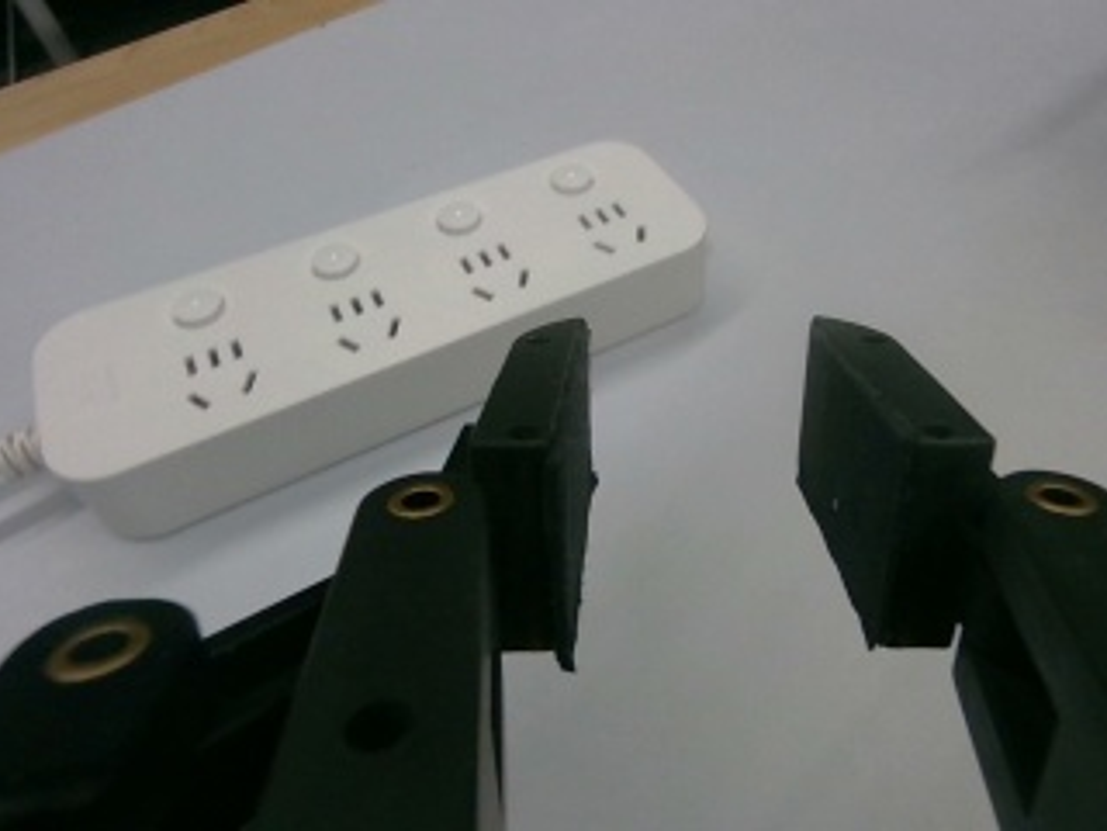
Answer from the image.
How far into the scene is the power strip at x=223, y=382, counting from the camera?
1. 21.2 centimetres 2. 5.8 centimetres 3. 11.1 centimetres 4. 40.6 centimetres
1
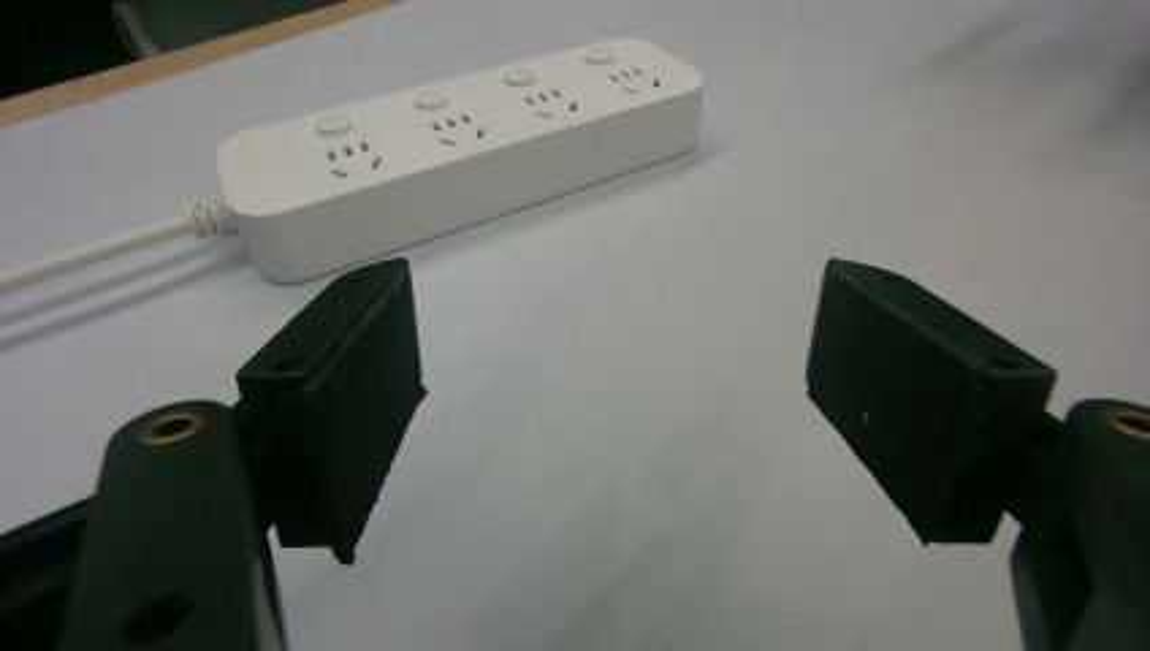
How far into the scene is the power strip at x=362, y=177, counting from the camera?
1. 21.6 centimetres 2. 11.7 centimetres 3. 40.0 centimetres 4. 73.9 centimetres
1
